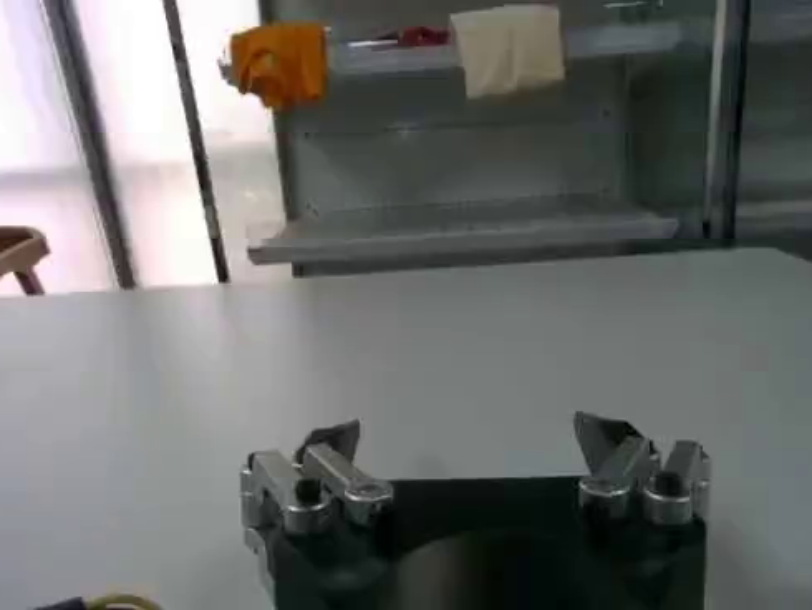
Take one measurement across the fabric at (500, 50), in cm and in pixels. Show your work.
Physical span: about 18.7 cm
Edge pixels: (462, 56), (560, 41)
Apparent span = sqrt((560 - 462)^2 + (56 - 41)^2) = 99 px
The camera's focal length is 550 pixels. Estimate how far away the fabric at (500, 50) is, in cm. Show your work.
Depth = focal length * physical span / apparent span = 550 * 18.7 / 99 = 103.9 cm
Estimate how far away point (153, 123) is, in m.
1.689
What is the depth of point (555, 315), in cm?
44.2
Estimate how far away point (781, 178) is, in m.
1.430
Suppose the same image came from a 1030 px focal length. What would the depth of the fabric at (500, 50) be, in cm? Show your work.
Depth = focal length * physical span / apparent span = 1030 * 18.7 / 99 = 194.6 cm
